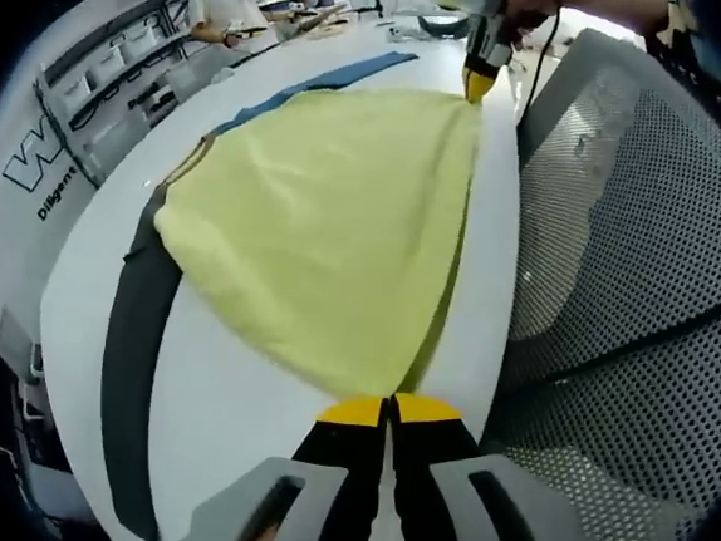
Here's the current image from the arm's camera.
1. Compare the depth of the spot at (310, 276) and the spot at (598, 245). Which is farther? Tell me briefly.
The spot at (310, 276) lies farther out.
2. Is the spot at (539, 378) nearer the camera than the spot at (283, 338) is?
Yes
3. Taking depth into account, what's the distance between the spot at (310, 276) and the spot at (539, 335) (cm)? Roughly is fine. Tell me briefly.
15 centimetres or so.
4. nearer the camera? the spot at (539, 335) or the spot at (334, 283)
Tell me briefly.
Closer: the spot at (539, 335)
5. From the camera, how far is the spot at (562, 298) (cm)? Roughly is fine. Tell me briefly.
12 centimetres.
